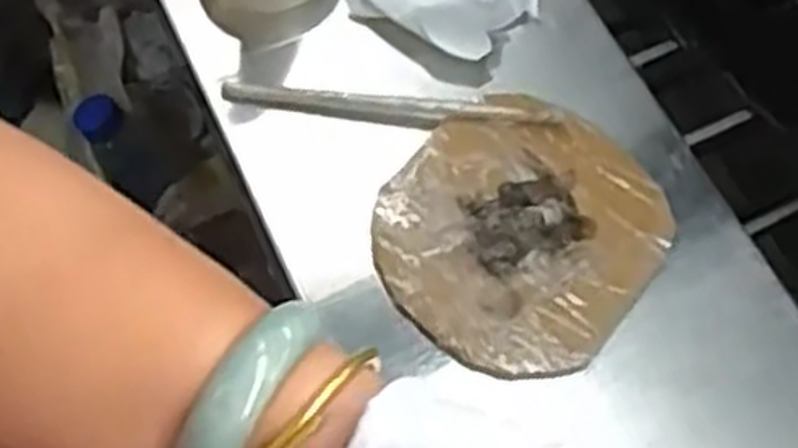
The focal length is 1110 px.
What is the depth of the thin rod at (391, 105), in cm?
64.2
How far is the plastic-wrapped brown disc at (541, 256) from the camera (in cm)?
60.5
